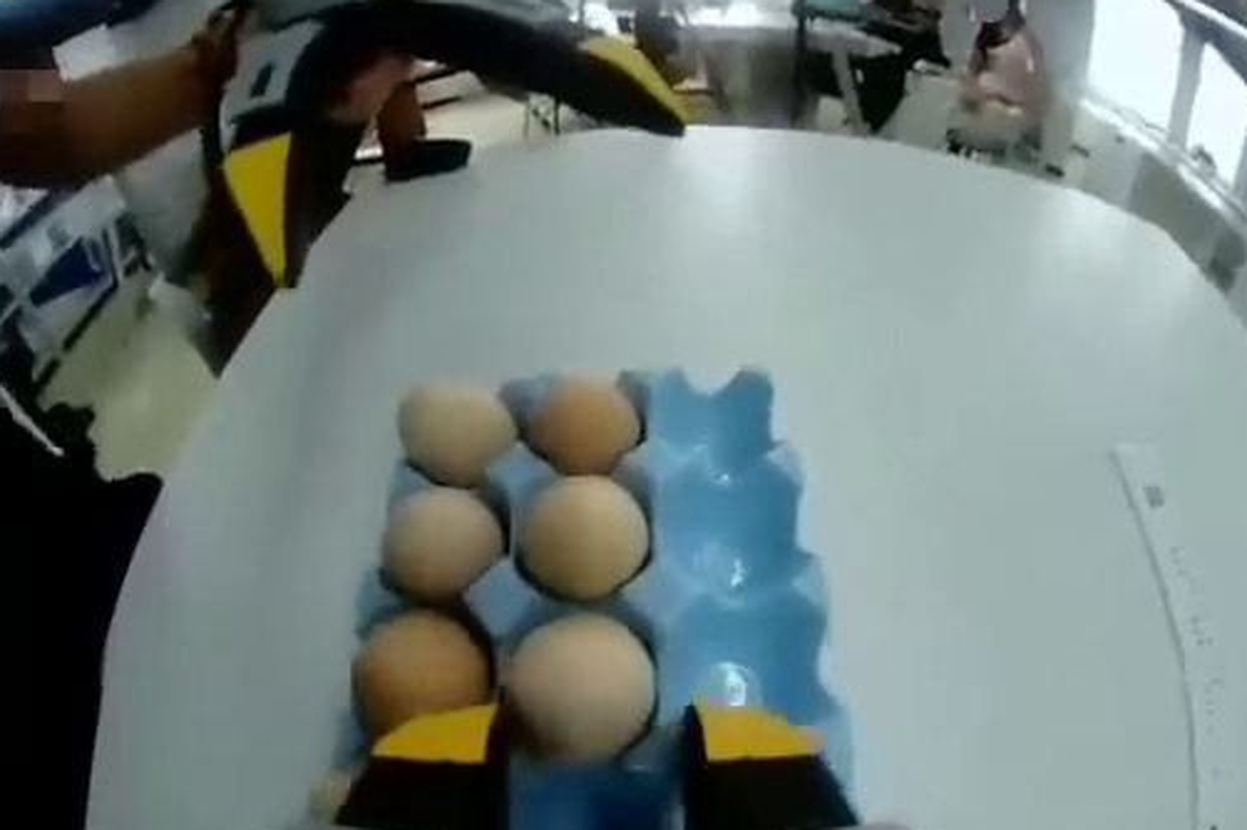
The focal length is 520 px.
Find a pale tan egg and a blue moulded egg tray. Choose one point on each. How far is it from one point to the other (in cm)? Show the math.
Pale tan egg: at (453, 423), depth: about 18.0 cm
Blue moulded egg tray: at (714, 508), depth: about 17.3 cm
Difference across the image: about 9.5 cm
Depth difference = 18.0 - 17.3 = 0.7 cm
Total distance = sqrt(difference across the image^2 + depth difference^2) = sqrt(9.5^2 + 0.7^2) = 9.5 cm
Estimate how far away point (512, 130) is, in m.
2.363
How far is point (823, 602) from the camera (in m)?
0.137
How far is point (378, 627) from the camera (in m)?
0.133
